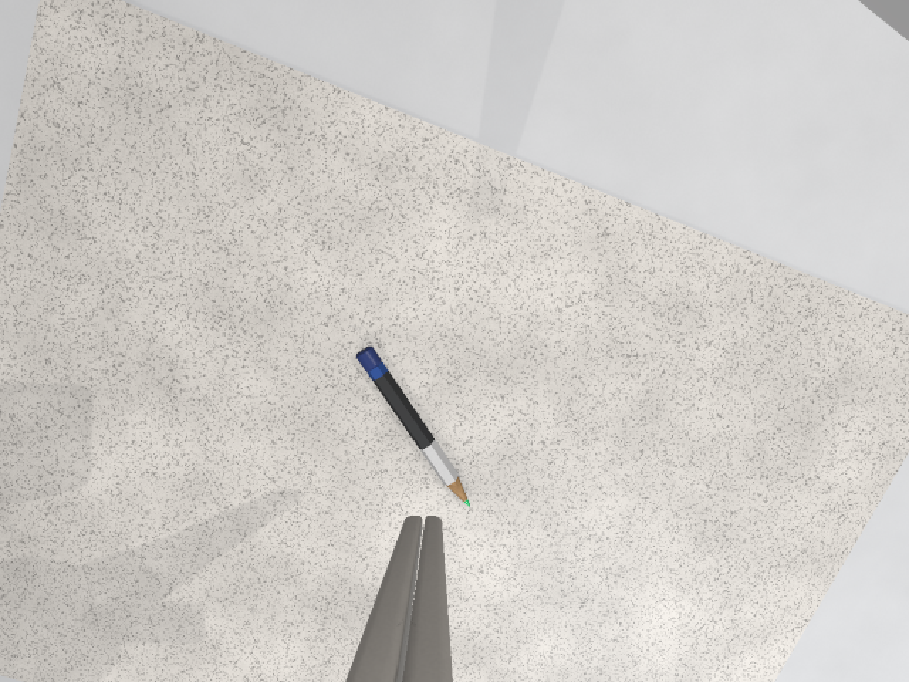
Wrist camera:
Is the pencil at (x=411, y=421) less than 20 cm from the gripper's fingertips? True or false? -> True.
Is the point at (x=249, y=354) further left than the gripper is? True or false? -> True.
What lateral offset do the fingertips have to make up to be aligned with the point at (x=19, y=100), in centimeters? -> 18.2 cm to the left.
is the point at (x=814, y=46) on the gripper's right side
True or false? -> True.
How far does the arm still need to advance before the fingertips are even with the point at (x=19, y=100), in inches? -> Approx. 3.7 in.
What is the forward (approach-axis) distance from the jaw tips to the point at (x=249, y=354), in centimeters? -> Approx. 9.9 cm.
